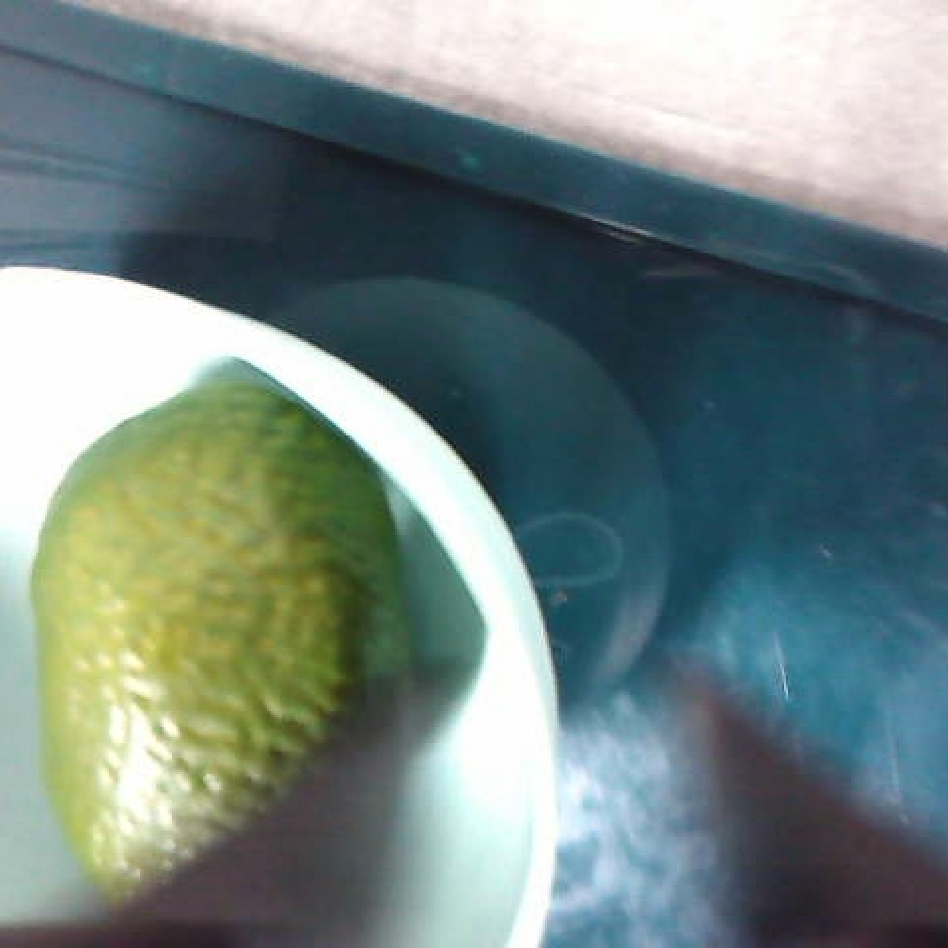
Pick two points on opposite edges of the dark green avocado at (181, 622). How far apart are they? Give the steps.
True size ≈ 5.9 cm
Opposite edges: (42, 764), (355, 446)
Size in the image = √((355 - 42)² + (764 - 446)²) = 446 px
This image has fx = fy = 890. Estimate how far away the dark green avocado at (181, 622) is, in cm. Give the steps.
Distance from the camera = focal length × true size / size in the image = 890 × 5.9 / 446 = 11.8 cm
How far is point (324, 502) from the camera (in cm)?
11.8
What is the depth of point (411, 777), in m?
0.098
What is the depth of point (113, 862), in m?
0.116
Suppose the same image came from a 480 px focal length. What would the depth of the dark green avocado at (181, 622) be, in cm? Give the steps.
Distance from the camera = focal length × true size / size in the image = 480 × 5.9 / 446 = 6.3 cm
